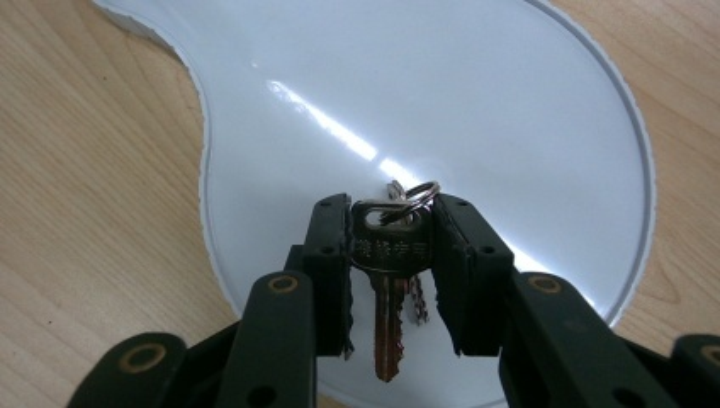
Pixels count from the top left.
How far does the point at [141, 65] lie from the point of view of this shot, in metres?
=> Close to 0.154 metres.
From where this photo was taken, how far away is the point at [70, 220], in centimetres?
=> I'd estimate 15.0 centimetres.
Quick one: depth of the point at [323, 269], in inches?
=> Estimated at 2.9 inches.
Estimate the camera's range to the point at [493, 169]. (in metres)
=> The camera is 0.141 metres from the point at [493, 169].
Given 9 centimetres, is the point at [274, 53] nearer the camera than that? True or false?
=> False
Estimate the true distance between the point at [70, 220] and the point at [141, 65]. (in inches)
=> The distance is about 2.8 inches.
